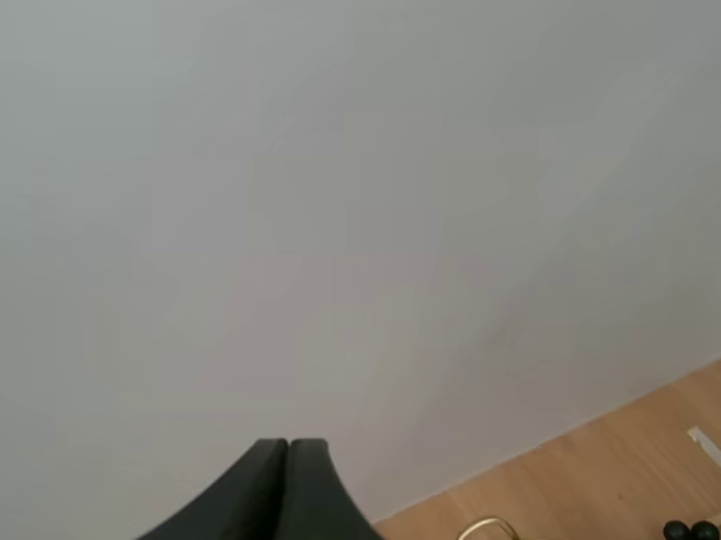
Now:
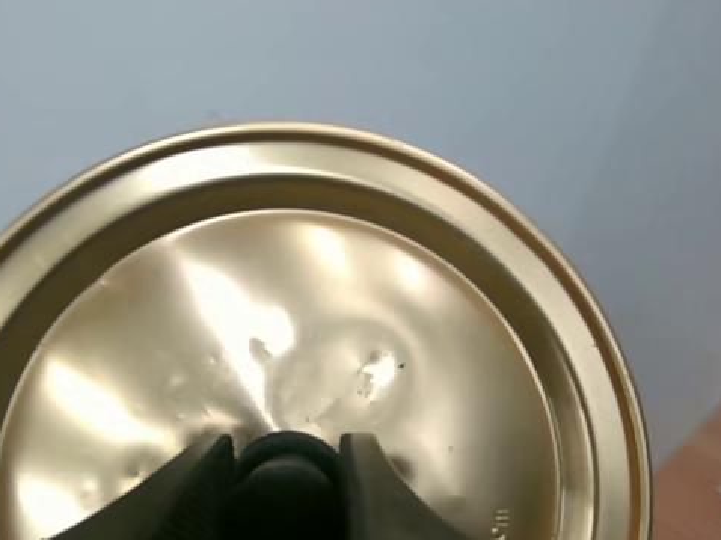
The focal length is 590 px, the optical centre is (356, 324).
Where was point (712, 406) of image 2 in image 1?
[710, 360]
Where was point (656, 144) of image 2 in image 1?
out of view
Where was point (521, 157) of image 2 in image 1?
[614, 45]
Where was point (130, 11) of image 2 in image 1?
out of view
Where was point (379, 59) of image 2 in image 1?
out of view
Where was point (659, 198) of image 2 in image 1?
out of view
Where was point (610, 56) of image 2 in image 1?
out of view
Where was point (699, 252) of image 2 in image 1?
out of view
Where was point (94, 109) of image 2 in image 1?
out of view
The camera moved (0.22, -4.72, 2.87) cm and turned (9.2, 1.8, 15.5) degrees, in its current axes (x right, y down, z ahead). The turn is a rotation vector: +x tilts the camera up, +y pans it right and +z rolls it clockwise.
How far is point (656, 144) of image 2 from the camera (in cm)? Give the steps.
Same point in image 1: out of view, so can't triangulate
Depth ≈ 43.4 cm
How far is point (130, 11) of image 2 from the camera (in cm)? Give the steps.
Same point in image 1: out of view, so can't triangulate
Depth ≈ 26.1 cm
